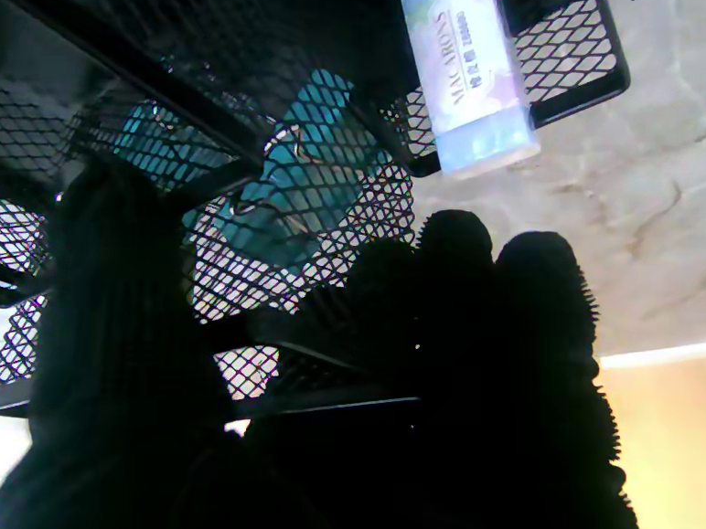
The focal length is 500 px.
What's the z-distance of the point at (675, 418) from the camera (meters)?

0.381 metres

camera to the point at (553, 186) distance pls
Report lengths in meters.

0.205 metres

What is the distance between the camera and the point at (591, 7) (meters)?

0.135 metres

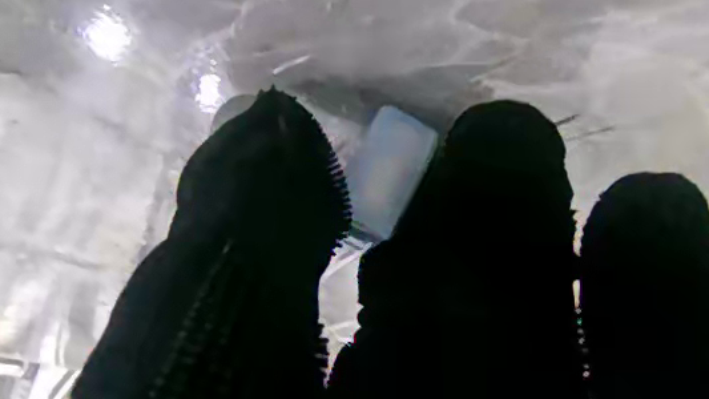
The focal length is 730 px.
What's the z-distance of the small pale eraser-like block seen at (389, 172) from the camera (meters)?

0.125 metres

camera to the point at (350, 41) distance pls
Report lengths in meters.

0.100 metres

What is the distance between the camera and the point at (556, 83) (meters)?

0.101 metres

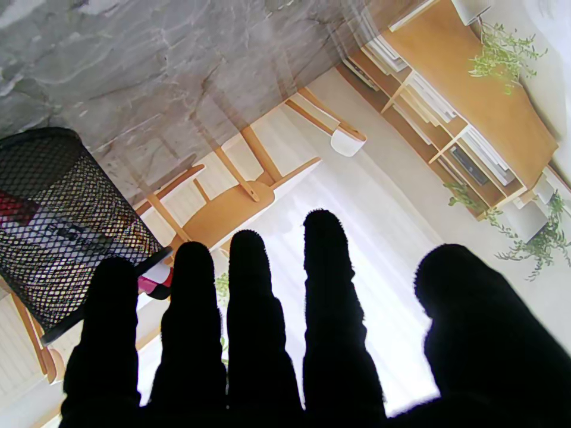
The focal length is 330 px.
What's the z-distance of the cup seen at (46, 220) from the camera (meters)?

0.172 metres

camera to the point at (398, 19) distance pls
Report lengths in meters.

0.565 metres

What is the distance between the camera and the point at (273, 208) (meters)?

0.480 metres

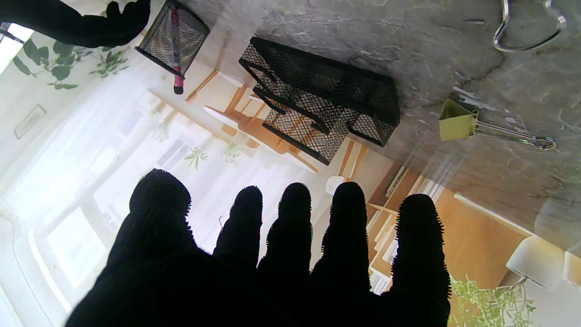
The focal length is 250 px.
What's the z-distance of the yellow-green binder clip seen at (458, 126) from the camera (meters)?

0.221 metres

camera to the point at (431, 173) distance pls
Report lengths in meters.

0.462 metres

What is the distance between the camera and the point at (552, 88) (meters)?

0.145 metres

